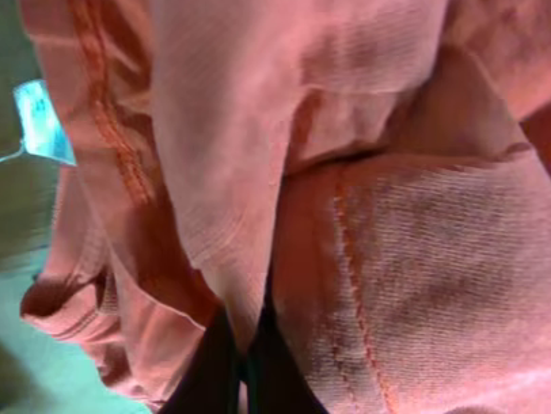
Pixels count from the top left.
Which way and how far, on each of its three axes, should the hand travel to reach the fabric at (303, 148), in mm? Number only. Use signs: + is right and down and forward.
14, -31, 26
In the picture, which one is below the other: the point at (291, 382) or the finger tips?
the point at (291, 382)
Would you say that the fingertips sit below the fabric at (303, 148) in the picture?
yes
